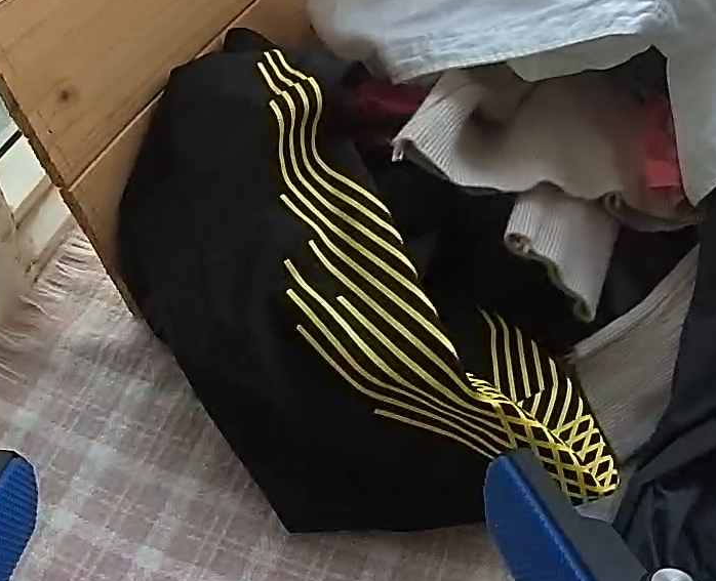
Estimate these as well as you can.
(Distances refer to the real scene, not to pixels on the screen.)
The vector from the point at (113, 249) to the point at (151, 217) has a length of 2 inches.
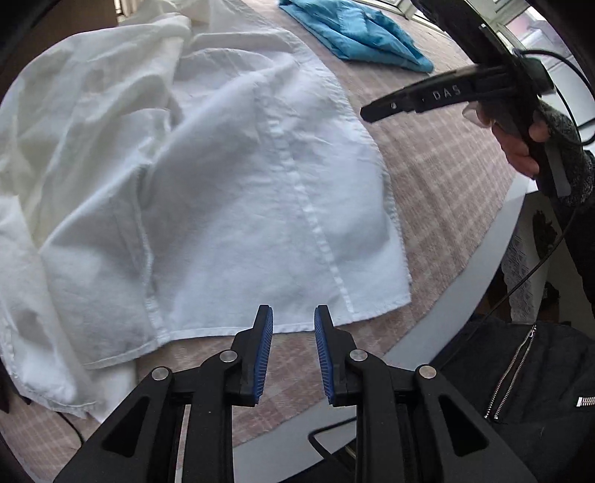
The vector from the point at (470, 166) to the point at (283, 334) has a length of 17 inches.
